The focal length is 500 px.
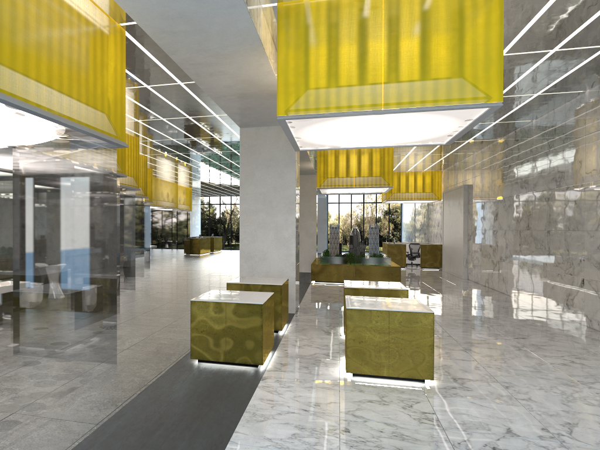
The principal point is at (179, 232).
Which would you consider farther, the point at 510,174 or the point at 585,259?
the point at 510,174

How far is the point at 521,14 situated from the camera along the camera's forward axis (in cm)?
807

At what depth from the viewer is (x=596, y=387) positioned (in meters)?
7.72

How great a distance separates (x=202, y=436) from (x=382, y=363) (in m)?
3.62

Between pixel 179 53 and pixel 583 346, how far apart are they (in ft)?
33.3

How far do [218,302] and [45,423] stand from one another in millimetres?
3638

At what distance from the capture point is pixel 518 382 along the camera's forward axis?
793cm

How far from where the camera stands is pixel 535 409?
675 centimetres

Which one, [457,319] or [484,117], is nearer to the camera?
[484,117]

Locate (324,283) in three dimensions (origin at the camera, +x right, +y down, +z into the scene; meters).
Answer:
(6.39, 2.24, 21.85)

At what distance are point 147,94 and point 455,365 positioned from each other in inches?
363

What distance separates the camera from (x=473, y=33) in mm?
6950

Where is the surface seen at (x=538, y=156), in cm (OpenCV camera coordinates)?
(1123, -237, 1561)

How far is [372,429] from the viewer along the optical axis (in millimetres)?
6039

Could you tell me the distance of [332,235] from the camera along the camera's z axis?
23982mm

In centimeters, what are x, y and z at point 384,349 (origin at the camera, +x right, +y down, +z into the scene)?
(324, 185, 790)

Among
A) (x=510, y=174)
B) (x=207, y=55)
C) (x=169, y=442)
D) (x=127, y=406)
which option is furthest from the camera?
(x=510, y=174)

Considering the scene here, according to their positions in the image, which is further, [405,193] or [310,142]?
[405,193]

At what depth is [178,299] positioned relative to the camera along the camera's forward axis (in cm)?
1699

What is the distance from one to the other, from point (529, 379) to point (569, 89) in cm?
840

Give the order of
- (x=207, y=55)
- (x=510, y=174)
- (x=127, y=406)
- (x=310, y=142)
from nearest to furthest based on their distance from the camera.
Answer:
(x=127, y=406), (x=207, y=55), (x=310, y=142), (x=510, y=174)

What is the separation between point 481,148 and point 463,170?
3.71 m

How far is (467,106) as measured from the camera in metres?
6.98
